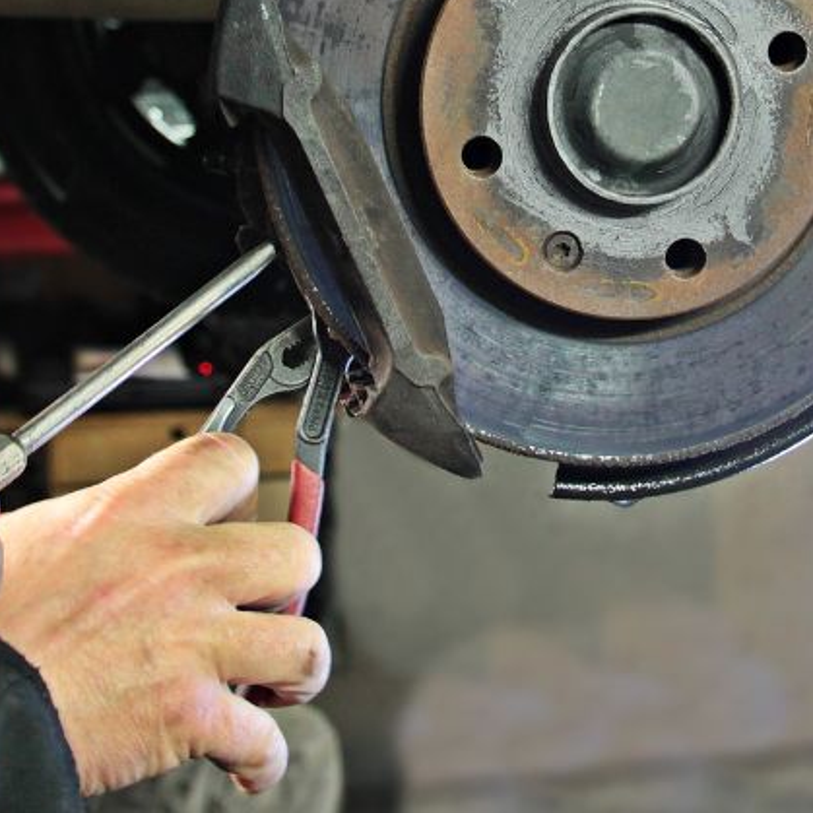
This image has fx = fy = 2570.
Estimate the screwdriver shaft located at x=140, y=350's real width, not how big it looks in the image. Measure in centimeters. Around 0.8 centimeters.
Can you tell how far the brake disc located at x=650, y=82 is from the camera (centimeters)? Around 80.9 centimeters.
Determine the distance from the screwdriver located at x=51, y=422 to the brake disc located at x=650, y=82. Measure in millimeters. Around 215 millimeters.
